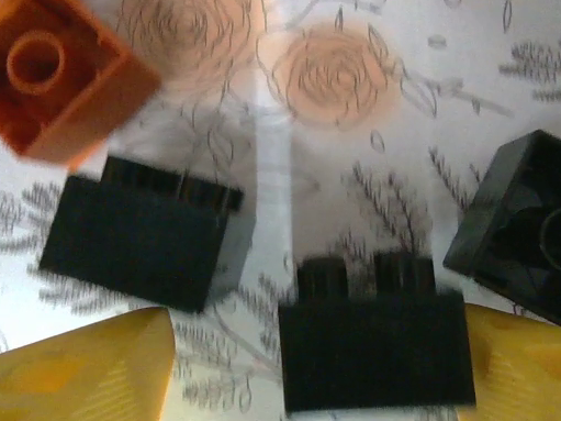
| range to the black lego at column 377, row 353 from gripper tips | 2.6 cm |
